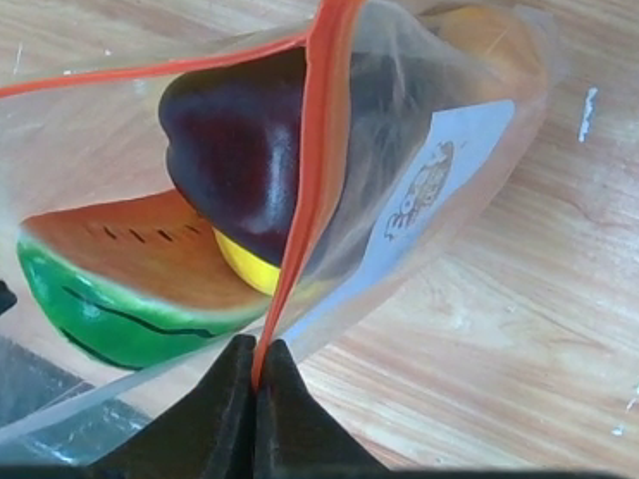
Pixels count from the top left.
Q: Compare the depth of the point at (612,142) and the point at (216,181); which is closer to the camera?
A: The point at (216,181)
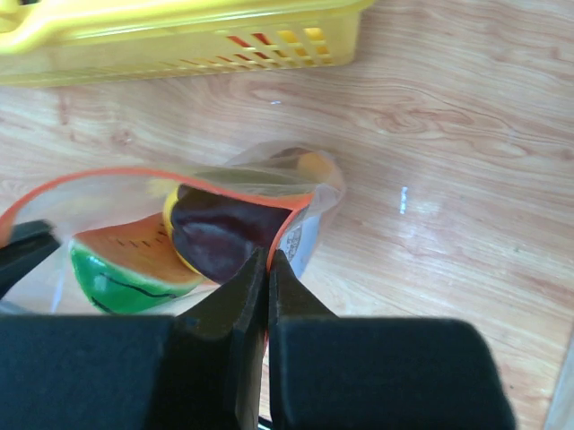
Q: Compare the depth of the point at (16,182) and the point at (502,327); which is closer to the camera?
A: The point at (502,327)
